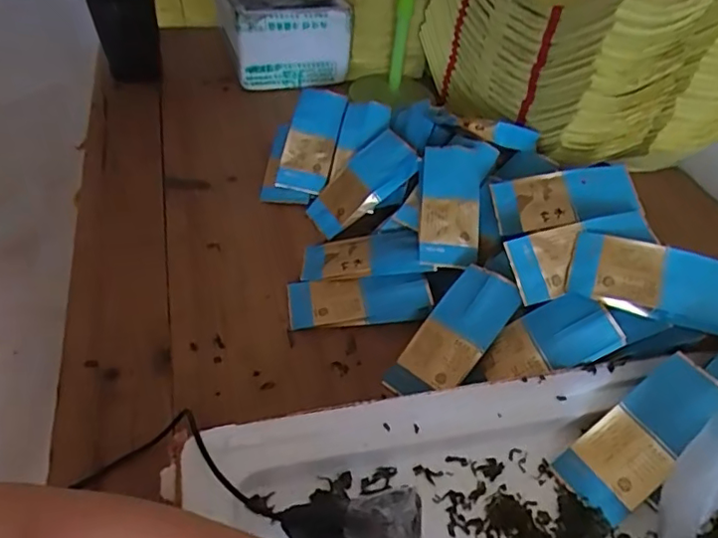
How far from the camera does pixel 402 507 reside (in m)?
0.315

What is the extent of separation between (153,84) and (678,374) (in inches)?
27.49

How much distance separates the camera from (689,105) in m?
0.612

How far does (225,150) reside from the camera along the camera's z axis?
1.009 metres

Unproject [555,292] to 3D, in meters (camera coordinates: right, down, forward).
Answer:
(0.159, 0.019, 0.456)

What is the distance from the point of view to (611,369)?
44.0 centimetres

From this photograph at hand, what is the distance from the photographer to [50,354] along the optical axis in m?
1.147

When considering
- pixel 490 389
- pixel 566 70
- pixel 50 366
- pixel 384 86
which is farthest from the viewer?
pixel 50 366

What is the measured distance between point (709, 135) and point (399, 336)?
467mm

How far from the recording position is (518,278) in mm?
460

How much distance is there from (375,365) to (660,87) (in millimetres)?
423

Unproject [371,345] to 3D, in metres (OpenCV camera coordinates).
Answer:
(0.011, 0.068, 0.503)

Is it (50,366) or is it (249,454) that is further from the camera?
(50,366)

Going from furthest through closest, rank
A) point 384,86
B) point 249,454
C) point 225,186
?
point 384,86, point 225,186, point 249,454

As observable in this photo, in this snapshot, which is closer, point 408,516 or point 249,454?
point 408,516

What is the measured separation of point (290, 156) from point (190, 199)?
0.120 metres

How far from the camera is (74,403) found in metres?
0.458

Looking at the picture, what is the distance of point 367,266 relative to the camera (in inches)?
21.57

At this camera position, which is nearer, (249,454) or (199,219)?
(249,454)

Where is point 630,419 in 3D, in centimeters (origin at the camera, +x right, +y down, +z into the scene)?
(19.4, 10.7, 40.1)

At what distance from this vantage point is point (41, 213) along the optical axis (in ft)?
4.595

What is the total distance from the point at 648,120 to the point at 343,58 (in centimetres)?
47.4

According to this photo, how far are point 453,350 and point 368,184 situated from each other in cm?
21.4
